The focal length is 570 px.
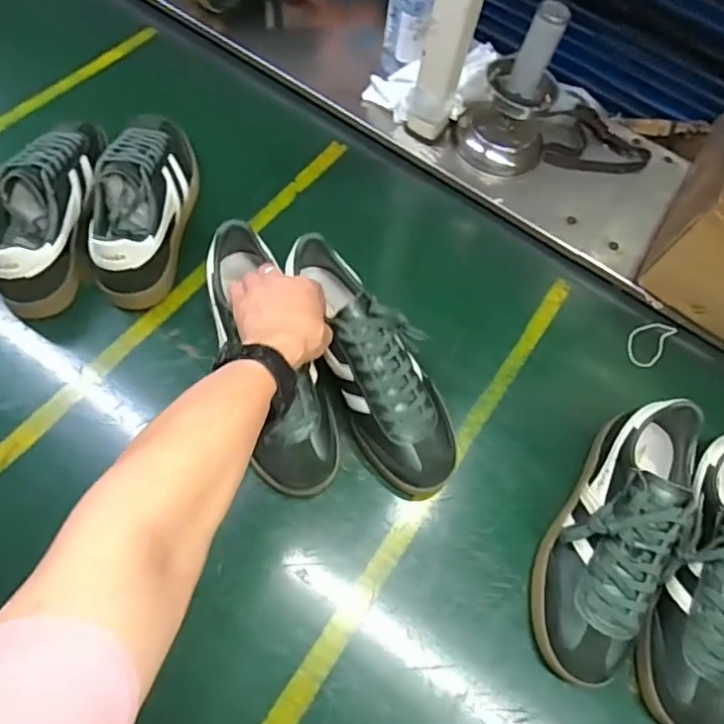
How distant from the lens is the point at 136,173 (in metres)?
0.599

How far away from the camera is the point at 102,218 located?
0.610m

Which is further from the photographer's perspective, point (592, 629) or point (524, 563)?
point (524, 563)

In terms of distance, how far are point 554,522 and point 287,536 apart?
26.4 centimetres

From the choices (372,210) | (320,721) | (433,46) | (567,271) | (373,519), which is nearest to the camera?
(320,721)

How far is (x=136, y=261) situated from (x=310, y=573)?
1.146ft

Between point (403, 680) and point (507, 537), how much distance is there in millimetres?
165

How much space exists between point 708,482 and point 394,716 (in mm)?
355

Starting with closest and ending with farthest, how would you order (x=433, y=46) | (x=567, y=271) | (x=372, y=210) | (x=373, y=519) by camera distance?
1. (x=373, y=519)
2. (x=433, y=46)
3. (x=567, y=271)
4. (x=372, y=210)

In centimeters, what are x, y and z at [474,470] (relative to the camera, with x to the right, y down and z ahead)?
(12.0, 11.6, 60.8)

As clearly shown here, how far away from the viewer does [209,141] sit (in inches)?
32.45

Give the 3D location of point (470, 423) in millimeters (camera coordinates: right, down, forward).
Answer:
(115, 66, 606)

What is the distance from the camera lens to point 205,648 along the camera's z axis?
1.618ft

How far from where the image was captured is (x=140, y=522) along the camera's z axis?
27.4 centimetres

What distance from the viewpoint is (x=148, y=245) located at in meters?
0.586

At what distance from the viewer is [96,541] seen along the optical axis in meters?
0.264

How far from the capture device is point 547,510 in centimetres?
58.6

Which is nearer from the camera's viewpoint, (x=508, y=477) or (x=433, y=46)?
(x=508, y=477)

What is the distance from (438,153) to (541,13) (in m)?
0.193

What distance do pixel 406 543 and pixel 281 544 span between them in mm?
118

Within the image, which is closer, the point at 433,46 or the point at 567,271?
the point at 433,46

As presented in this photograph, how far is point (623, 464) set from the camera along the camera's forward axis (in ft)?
1.745

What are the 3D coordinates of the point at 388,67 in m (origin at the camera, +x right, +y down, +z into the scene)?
(0.038, -0.422, 0.818)
